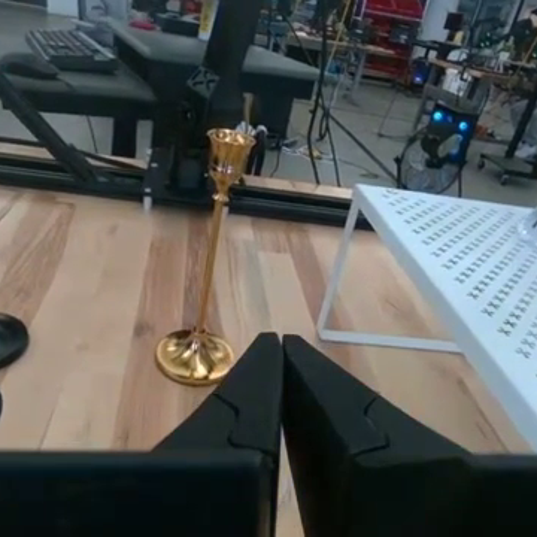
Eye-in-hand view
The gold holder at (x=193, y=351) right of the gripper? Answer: No
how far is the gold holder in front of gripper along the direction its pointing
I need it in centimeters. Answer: Measured along the approach axis, the fingertips are short of the gold holder by 25.3 cm.
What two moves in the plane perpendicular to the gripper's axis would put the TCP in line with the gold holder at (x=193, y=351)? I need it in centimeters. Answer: Aligning the claw with the gold holder at (x=193, y=351) in gripper coordinates takes 4.6 cm to the left and 14.4 cm down.
